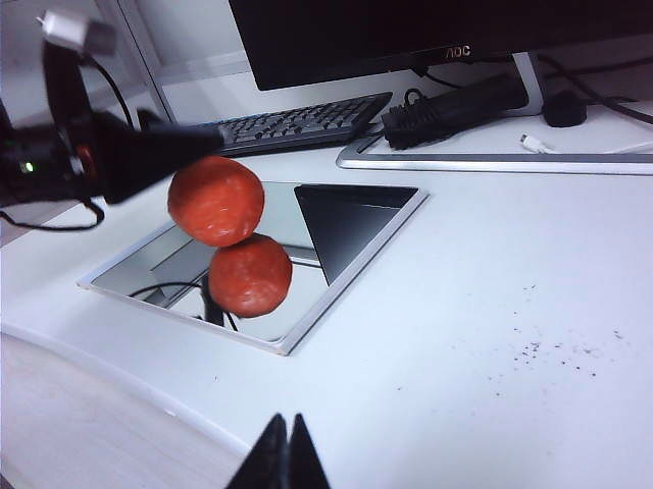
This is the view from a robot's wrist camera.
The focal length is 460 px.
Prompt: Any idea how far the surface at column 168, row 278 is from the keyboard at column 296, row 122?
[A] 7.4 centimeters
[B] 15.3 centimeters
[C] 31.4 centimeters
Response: C

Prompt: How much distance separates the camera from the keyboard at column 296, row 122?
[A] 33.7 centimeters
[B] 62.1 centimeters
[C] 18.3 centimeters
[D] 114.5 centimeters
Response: B

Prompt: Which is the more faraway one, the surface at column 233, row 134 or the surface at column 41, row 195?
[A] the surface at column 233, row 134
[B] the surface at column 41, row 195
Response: A

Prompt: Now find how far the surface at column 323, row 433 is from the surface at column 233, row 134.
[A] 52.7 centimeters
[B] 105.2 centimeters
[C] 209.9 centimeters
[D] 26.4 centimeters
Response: A

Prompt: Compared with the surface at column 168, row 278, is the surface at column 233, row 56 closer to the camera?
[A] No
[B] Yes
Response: A

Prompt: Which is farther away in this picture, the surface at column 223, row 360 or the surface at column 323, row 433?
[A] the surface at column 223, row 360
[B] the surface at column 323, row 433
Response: A

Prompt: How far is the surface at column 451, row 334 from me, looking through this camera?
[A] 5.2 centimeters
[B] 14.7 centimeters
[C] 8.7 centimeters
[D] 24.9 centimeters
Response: D

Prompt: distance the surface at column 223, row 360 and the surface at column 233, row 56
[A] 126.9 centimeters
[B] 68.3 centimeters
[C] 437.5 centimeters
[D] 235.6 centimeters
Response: B

